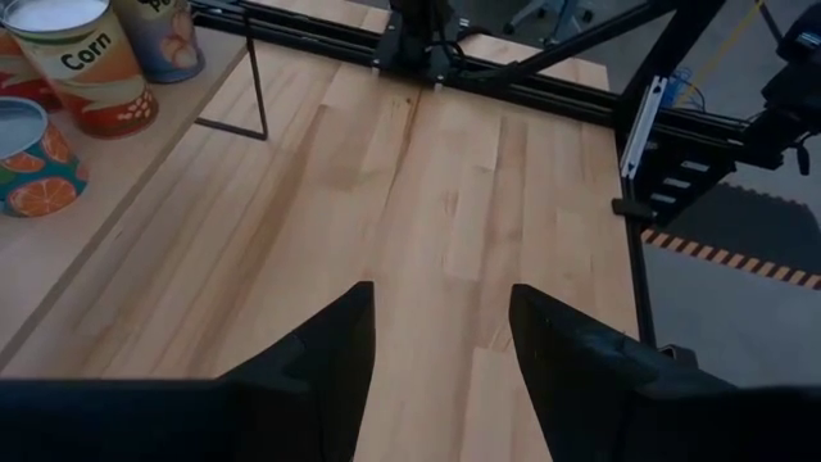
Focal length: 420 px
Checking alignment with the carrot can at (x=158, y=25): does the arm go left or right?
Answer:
Left
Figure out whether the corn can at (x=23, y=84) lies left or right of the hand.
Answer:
Left
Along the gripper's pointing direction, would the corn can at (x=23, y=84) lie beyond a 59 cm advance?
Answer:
No
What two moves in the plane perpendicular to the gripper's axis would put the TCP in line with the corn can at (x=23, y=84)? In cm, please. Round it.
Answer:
33 cm left, 6 cm up
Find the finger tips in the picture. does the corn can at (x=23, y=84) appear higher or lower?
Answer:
Higher
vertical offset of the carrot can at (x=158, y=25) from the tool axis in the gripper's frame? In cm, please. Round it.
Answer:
10 cm up
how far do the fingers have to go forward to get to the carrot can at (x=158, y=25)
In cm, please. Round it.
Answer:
30 cm
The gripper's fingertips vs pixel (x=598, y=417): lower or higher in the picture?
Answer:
Higher
